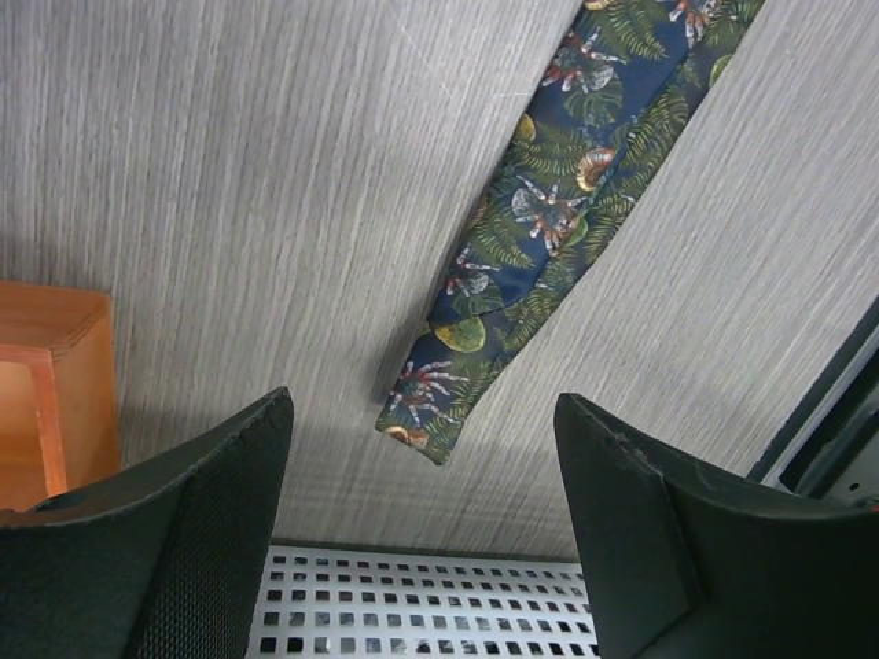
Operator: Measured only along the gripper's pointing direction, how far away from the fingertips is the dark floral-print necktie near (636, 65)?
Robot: 12.2 cm
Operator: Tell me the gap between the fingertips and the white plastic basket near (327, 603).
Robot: 14.2 cm
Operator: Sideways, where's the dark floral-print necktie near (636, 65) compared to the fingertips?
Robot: right: 7.7 cm
